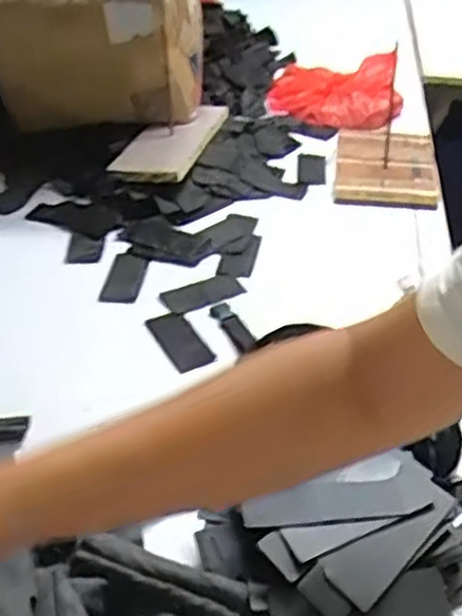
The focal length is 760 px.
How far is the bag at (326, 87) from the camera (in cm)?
159.1
